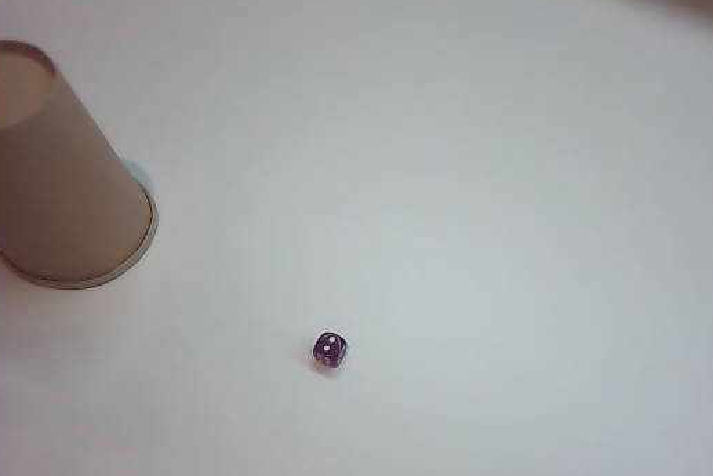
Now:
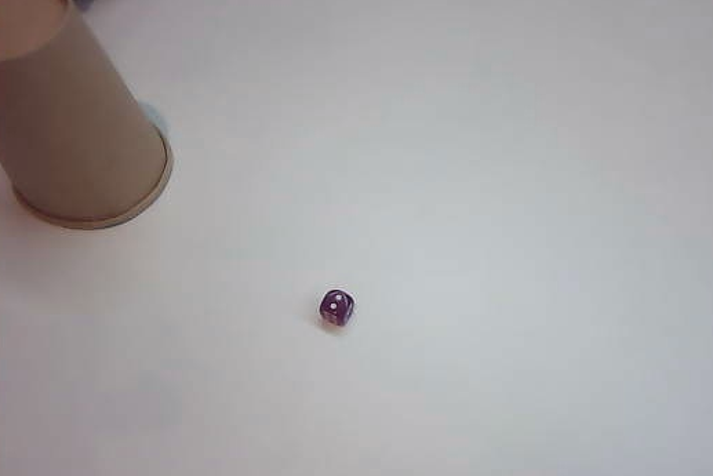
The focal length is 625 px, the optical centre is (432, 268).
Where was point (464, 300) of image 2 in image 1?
[452, 334]
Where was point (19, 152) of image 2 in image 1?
[7, 218]
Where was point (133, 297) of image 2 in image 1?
[124, 353]
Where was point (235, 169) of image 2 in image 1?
[219, 219]
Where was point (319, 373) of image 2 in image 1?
[314, 417]
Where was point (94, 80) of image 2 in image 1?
[79, 144]
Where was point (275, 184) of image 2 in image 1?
[260, 232]
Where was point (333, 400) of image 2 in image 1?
[329, 443]
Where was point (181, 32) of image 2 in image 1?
[159, 89]
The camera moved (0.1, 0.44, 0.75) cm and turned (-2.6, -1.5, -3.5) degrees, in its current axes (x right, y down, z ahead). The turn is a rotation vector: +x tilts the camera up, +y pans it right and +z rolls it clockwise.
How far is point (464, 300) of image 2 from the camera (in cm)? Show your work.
In image 1: (452, 334)
Lens distortion: small
Corrected for the turn = (452, 334) rotated by (2.6, 1.5, 3.5) degrees = (465, 307)
Parallax in y = 307 − 300 = 7 px, too small to triangulate
Depth ≈ 30.0 cm
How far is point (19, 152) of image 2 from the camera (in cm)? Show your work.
In image 1: (7, 218)
Lens distortion: small
Corrected for the turn = (7, 218) rotated by (2.6, 1.5, 3.5) degrees = (33, 165)
Parallax in x = 33 − 19 = 14 px
Pixels from centre = 33 − 432 = -399 px
Depth = (focal length × move right − pixels from centre × move ahead) / parallax = (625 × 0.1 − (-399) × 0.75) / 14 = (62.5 − (-299.25)) / 14 = 361.75 / 14 = 25.8 cm
